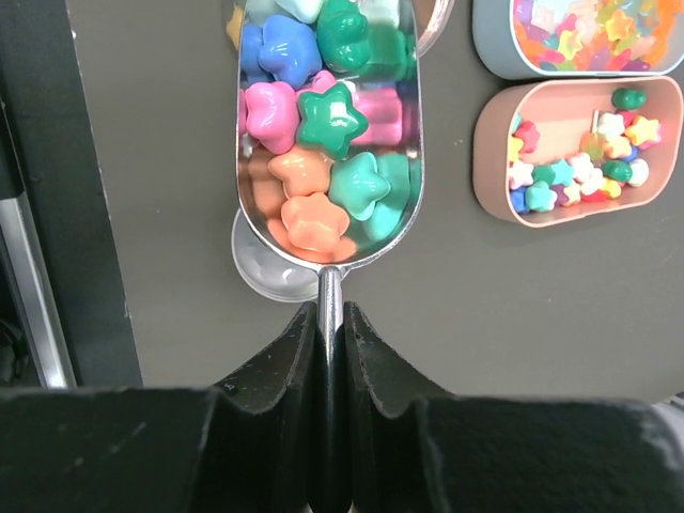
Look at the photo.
**Question:** How far would I have to move to get from the surface at (192, 484) to the surface at (336, 24) in a straight line?
**Answer:** 12.9 centimeters.

**Question:** What's the distance to the surface at (336, 24) from the camera position?
**Answer:** 12.6 centimeters.

**Question:** The surface at (17, 117): more than 11 centimeters from the lens or not? Return a boolean.
**Answer:** True

